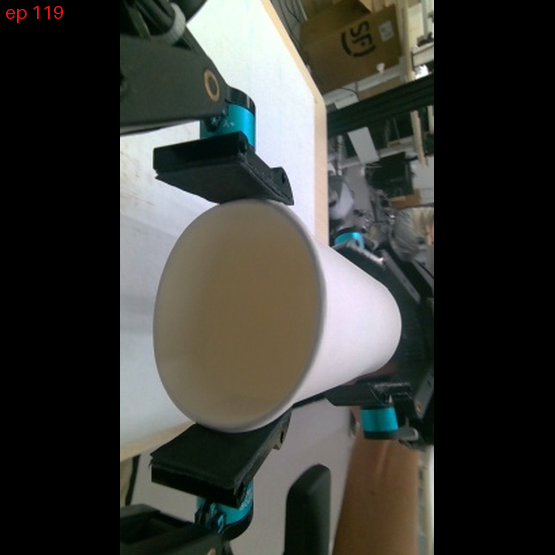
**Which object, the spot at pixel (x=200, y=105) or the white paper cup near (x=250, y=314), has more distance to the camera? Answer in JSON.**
{"estimate": "white paper cup near (x=250, y=314)"}

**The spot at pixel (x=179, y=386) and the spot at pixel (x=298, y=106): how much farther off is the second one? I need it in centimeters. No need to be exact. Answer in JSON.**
{"estimate_cm": 37}

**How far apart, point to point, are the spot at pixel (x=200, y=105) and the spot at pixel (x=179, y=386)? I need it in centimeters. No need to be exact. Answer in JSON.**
{"estimate_cm": 8}

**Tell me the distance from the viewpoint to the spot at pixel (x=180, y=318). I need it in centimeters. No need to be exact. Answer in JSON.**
{"estimate_cm": 9}

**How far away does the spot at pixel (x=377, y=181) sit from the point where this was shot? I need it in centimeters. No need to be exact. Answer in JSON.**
{"estimate_cm": 342}

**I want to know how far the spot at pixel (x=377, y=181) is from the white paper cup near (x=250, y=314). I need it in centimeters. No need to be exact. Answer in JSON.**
{"estimate_cm": 374}

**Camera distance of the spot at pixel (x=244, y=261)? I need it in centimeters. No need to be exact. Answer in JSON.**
{"estimate_cm": 8}

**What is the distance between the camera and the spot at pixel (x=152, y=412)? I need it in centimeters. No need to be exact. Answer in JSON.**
{"estimate_cm": 20}

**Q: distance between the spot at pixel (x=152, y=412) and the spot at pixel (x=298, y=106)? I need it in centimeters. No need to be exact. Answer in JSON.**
{"estimate_cm": 47}

